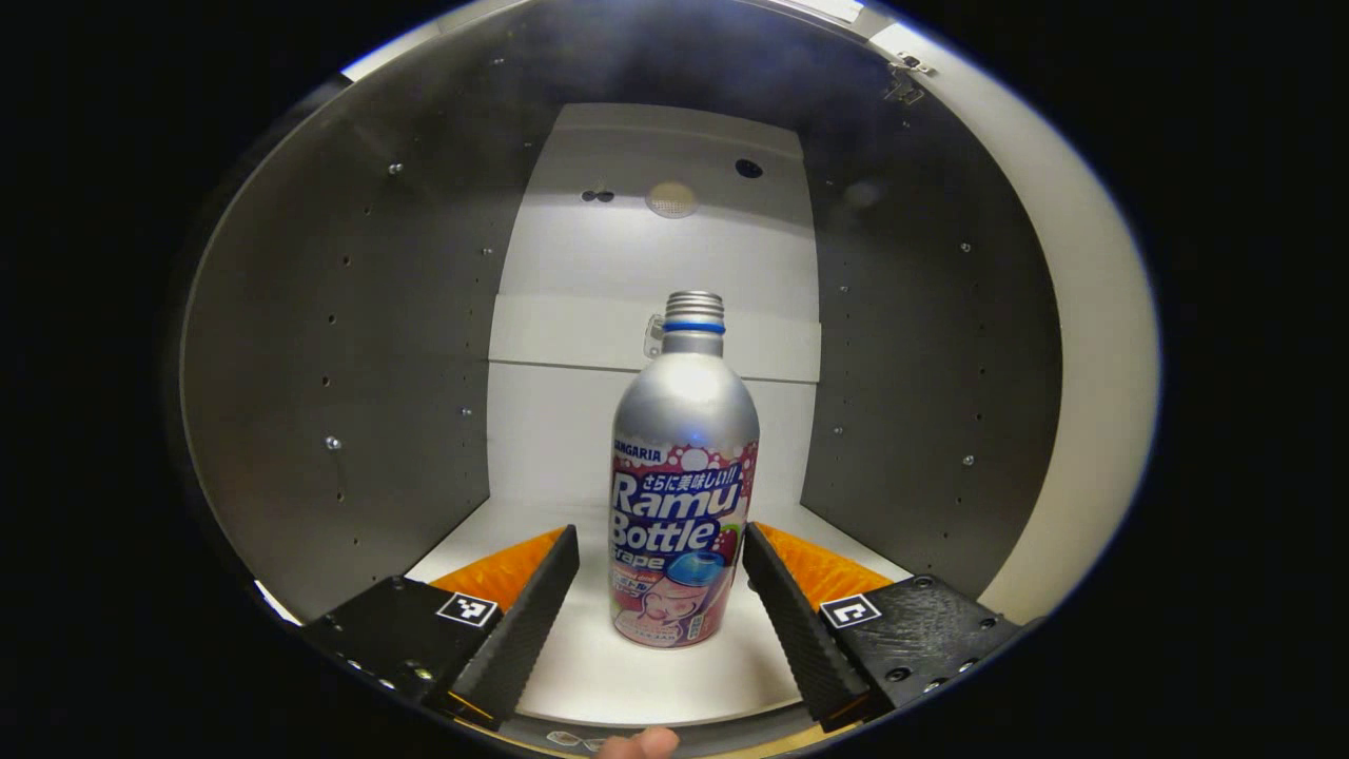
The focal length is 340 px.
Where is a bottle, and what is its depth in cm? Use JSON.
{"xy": [686, 417], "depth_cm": 10.5}
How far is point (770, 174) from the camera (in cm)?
34.1
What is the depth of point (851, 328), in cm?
28.3
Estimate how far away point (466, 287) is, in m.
0.227
